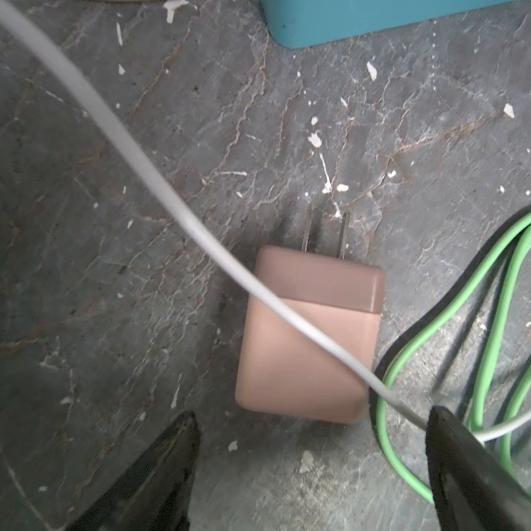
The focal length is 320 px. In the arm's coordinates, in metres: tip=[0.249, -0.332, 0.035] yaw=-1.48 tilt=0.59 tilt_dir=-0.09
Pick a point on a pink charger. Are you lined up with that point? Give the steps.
Pink charger: at (303, 352)
Spot straight below the gripper: (314, 430)
Offset right in the picture ~ -0.004 m
Offset up in the picture ~ 0.020 m
Picture right, in the arm's axes = (cos(yaw), sin(yaw)) = (cos(-1.48), sin(-1.48)) = (0.091, -0.996)
Picture up, in the arm's axes = (-sin(yaw), cos(yaw)) = (0.996, 0.091)
Move = offset right * picture right + offset up * picture up = -0.004 * (0.091, -0.996) + 0.020 * (0.996, 0.091) = (0.020, 0.006) m
New position = tip + move = (0.249, -0.332) + (0.020, 0.006) = (0.269, -0.326) m
Length of the move = sqrt(0.020**2 + 0.006**2) = 0.021 m
Lined up (within 0.02 m)? 0.021 >= 0.02, so no
